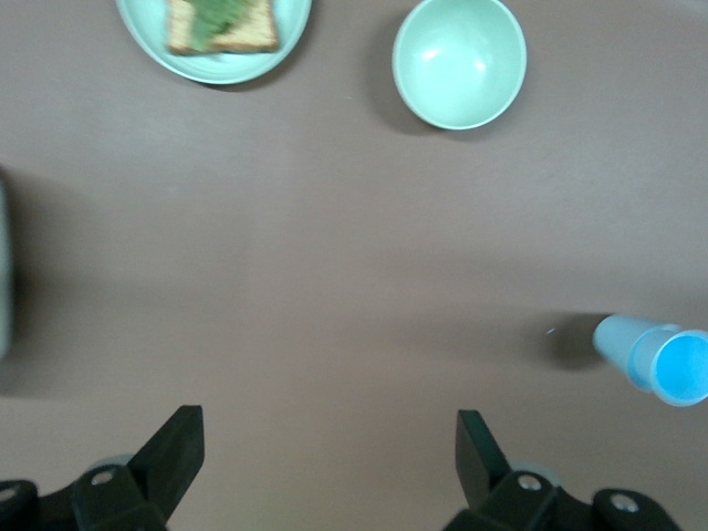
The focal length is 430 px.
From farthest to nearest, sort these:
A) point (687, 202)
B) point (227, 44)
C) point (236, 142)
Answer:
point (687, 202) → point (236, 142) → point (227, 44)

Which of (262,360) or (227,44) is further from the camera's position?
(262,360)

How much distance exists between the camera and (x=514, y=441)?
57.8 cm

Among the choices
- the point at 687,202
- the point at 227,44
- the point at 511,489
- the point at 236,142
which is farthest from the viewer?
the point at 687,202

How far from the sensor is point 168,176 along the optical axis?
19.48 inches

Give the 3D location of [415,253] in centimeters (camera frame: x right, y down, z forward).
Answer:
(7.1, -2.0, 52.4)

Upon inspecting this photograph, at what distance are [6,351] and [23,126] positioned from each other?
0.890 feet

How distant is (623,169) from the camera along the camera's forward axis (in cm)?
51.6

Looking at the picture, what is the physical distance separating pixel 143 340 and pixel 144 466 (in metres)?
0.464

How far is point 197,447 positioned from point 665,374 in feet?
1.693

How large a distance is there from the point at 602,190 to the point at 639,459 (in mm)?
380

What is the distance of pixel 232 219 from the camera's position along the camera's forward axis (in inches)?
19.96

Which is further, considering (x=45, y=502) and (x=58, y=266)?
(x=58, y=266)

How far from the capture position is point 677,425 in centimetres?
58.4

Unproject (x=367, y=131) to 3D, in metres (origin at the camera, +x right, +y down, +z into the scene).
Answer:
(0.012, -0.161, 0.495)

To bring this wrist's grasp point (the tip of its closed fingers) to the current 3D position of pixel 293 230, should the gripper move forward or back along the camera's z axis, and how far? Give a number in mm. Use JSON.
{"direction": "forward", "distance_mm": 348}

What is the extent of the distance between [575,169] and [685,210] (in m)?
0.154

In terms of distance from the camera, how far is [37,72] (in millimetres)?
468

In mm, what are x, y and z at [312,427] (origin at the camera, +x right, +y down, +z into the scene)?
(-59, 206, 560)

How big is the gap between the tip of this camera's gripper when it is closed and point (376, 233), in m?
0.370

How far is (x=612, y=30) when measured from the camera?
485 mm

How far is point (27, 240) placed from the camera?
500mm

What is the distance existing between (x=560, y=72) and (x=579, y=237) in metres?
0.196

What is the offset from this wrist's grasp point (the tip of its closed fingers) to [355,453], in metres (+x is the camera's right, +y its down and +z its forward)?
(0.008, 0.181, 0.406)

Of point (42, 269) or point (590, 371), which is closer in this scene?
point (42, 269)

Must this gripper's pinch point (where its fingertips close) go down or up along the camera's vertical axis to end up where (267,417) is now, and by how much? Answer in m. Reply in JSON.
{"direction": "down", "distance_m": 0.129}

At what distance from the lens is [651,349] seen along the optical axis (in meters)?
0.448
